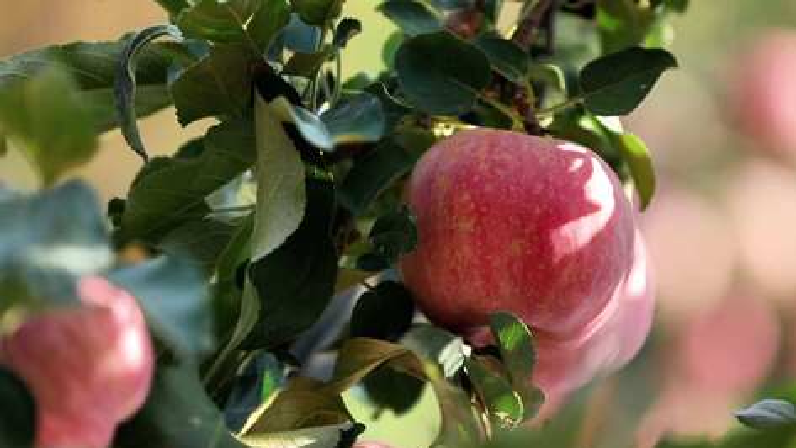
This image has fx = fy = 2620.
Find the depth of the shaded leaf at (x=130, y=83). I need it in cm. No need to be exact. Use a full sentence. Looking through the camera, the shaded leaf at (x=130, y=83) is about 96 cm away.
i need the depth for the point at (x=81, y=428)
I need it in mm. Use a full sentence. Measured from the camera, the point at (x=81, y=428) is 781 mm away.
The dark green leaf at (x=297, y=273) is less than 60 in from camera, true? yes
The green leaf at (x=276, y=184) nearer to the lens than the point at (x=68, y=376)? no
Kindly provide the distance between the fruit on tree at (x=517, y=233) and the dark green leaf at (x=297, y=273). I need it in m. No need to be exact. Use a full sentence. Taking depth into account, the fruit on tree at (x=517, y=233) and the dark green leaf at (x=297, y=273) are 0.11 m apart.
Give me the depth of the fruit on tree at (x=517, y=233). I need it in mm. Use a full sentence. The depth of the fruit on tree at (x=517, y=233) is 1024 mm.
